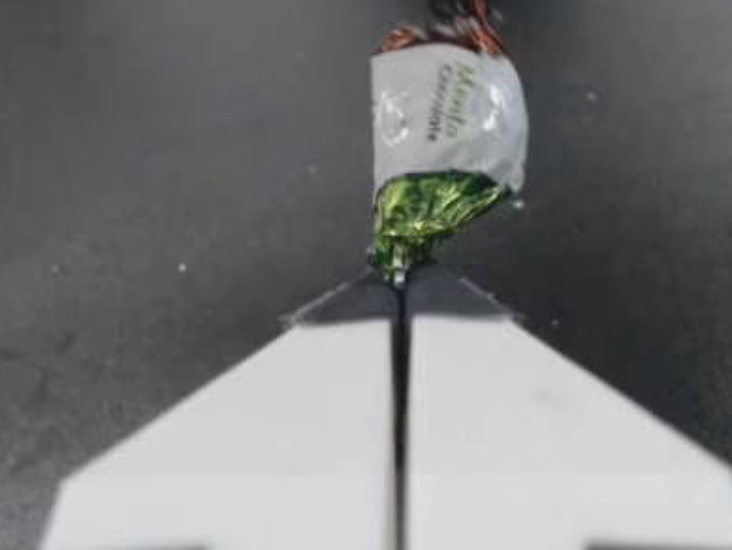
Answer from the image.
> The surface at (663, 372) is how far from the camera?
394 millimeters
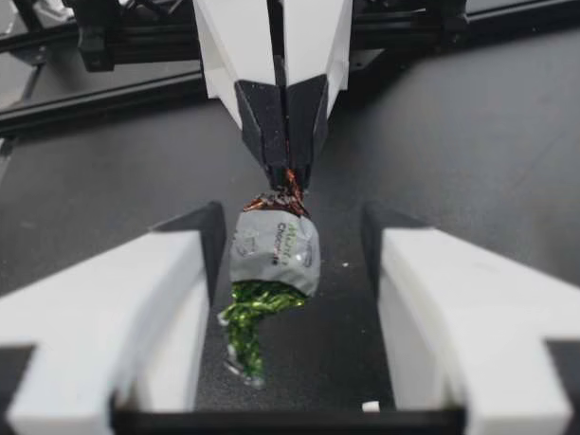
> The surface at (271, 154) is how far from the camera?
179 millimeters
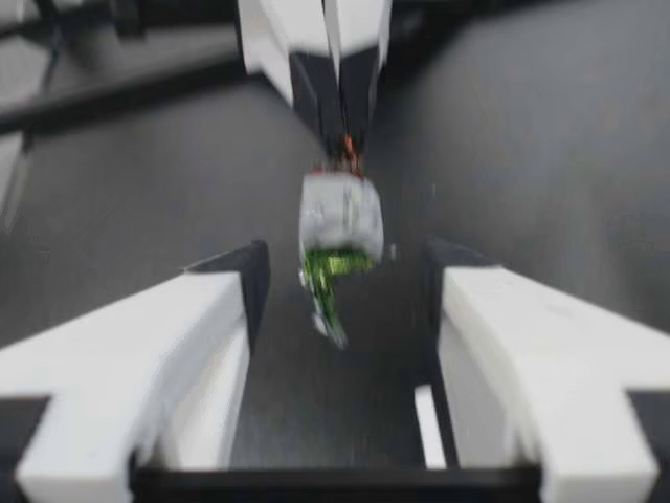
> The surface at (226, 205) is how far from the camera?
504 millimeters
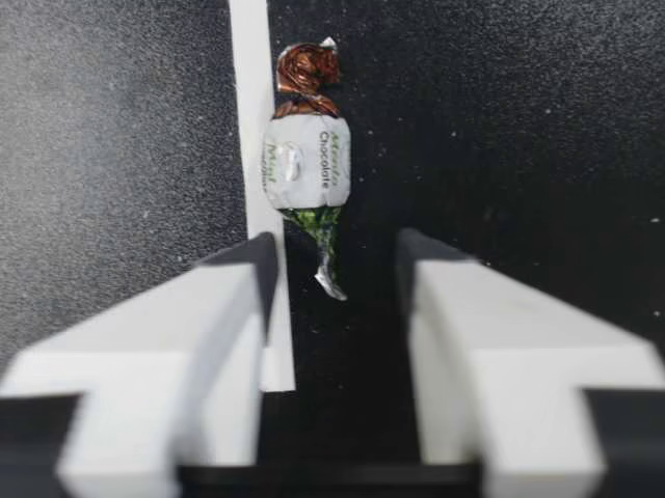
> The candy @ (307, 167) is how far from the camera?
141 millimeters
